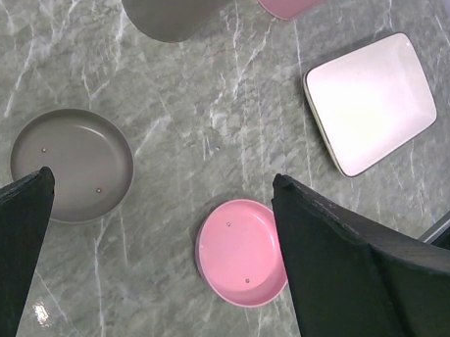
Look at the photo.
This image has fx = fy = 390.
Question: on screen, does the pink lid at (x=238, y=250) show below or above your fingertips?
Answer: below

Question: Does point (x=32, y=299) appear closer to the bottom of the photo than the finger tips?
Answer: yes

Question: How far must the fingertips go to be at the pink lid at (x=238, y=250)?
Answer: roughly 0.311 metres

